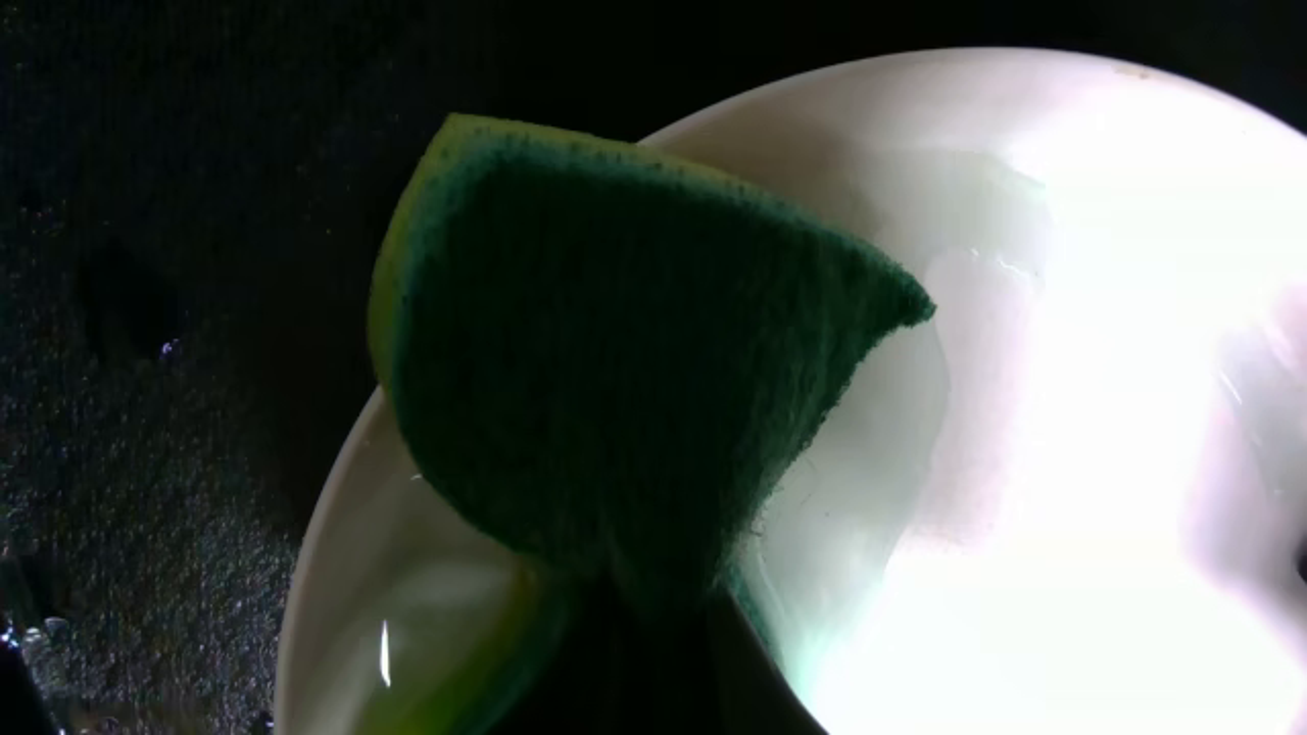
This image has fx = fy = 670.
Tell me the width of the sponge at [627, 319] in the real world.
Looks like 6.5 centimetres.
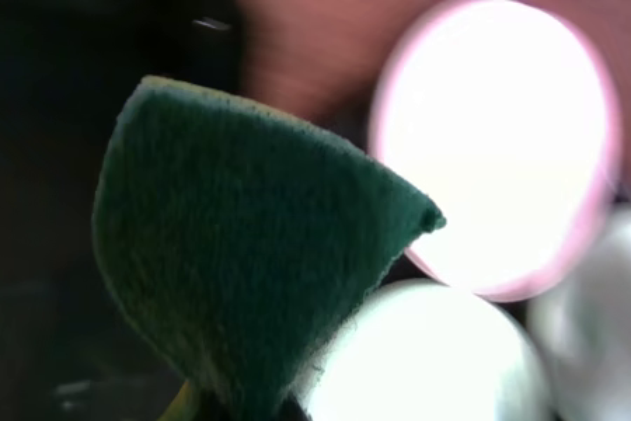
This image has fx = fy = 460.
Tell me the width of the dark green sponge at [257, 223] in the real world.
Looks like 6.2 centimetres.
